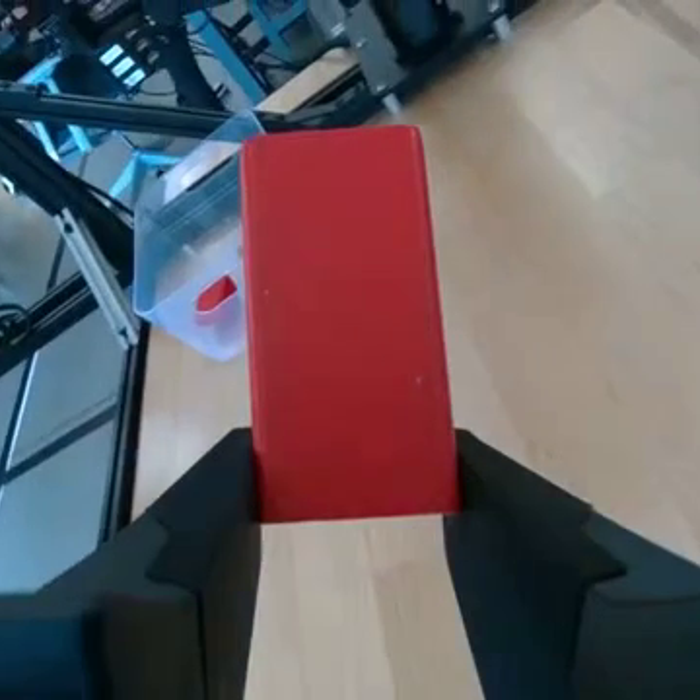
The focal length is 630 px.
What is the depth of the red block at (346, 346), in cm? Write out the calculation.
True span ≈ 5.6 cm
Opposite edges: (329, 130), (360, 518)
Apparent span = sqrt((360 - 329)^2 + (518 - 130)^2) = 389 px
Distance = focal length * true span / apparent span = 630 * 5.6 / 389 = 9.1 cm
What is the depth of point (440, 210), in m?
0.44
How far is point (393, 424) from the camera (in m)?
0.08
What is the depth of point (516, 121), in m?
0.45
